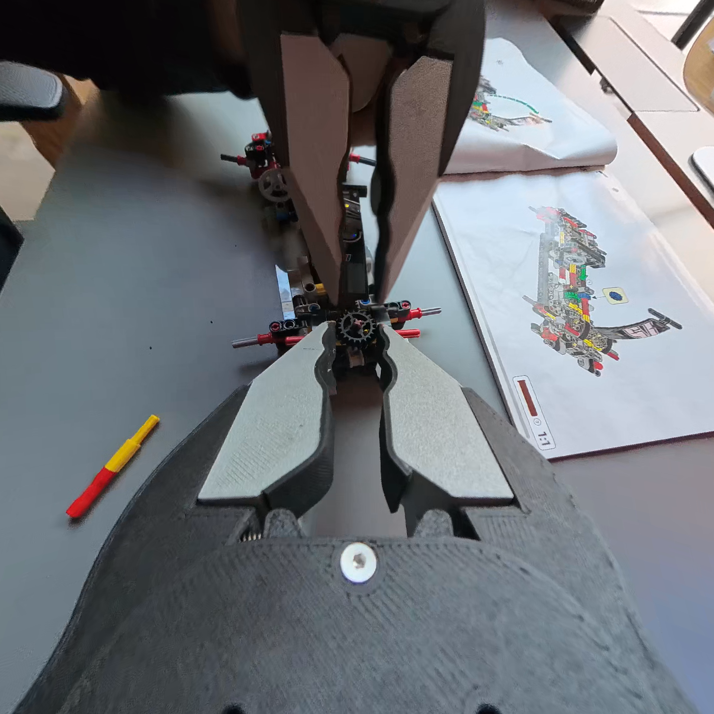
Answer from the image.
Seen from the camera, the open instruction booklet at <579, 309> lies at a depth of 8.9 in.
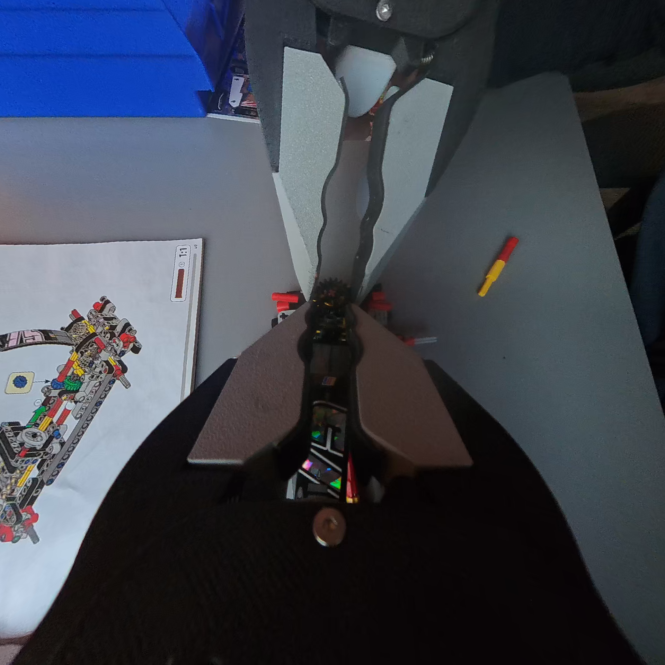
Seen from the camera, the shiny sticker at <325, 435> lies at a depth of 5.4 in.
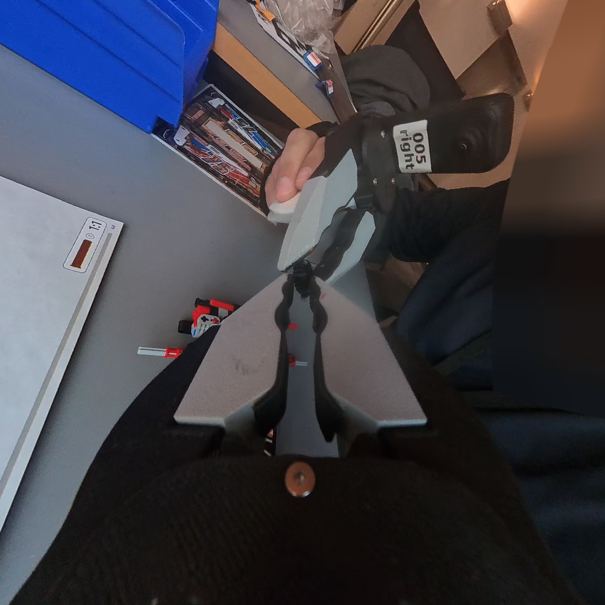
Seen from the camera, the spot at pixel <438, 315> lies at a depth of 12.2 in.
